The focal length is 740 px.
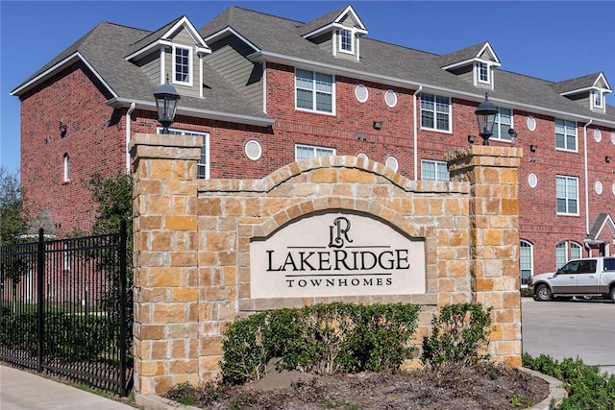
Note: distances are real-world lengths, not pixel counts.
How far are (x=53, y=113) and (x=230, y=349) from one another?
67.3ft

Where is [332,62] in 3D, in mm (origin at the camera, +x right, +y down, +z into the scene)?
(954, -5329, 27656)

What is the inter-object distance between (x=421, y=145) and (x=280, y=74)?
23.4 ft

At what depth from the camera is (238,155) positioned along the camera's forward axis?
82.1ft

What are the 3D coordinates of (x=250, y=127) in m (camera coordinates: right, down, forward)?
(-1.97, -2.68, 25.42)

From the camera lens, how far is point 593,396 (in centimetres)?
862

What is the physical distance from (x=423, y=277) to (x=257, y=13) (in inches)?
869

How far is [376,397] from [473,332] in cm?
219

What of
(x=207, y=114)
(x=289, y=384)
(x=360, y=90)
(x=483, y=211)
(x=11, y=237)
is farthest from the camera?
(x=360, y=90)

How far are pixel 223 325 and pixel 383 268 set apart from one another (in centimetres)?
243

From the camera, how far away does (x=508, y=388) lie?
29.7 feet

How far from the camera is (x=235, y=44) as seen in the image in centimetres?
2777

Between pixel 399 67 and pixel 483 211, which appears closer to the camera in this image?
pixel 483 211

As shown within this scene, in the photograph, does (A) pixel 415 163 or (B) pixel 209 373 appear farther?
(A) pixel 415 163

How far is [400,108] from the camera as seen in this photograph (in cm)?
2967

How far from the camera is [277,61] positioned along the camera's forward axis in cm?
2627

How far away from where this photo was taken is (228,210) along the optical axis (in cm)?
954

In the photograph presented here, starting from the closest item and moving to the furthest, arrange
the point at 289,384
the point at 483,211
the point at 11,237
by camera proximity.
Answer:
the point at 289,384 < the point at 483,211 < the point at 11,237

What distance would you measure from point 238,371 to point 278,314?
0.85 metres

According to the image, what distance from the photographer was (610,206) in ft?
128

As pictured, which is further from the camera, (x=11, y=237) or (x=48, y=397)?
(x=11, y=237)

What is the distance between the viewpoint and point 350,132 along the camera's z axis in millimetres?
28062

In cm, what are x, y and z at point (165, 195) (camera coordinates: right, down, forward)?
(-176, -12, 917)
